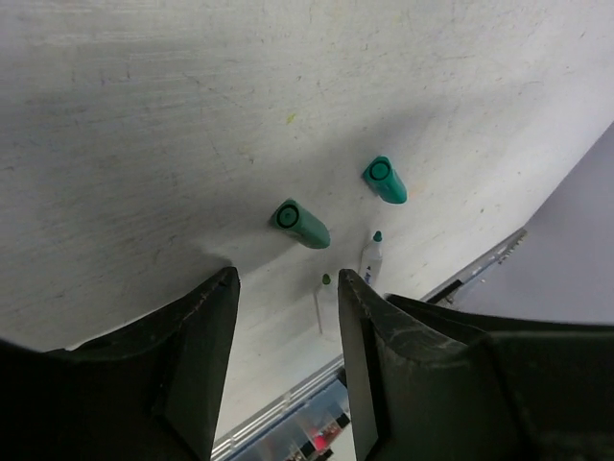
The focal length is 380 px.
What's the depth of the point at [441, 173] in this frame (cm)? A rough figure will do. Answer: 22 cm
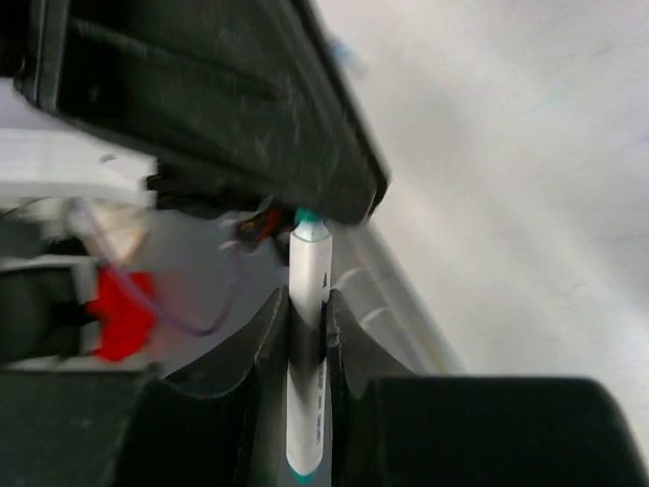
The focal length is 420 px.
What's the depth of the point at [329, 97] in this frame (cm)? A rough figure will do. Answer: 10 cm
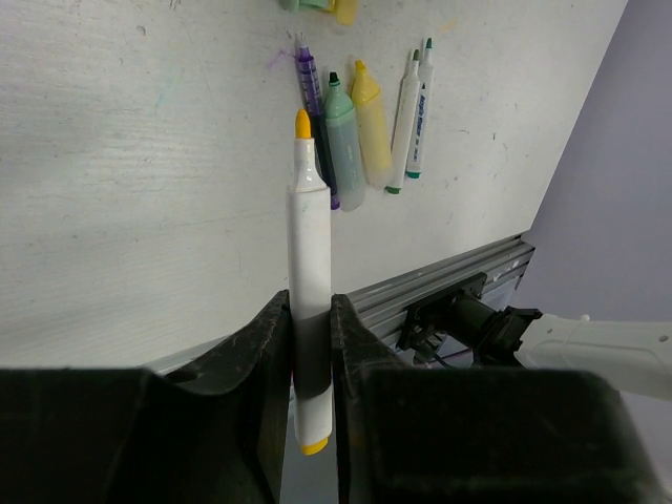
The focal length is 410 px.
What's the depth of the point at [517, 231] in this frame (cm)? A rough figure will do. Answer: 66 cm
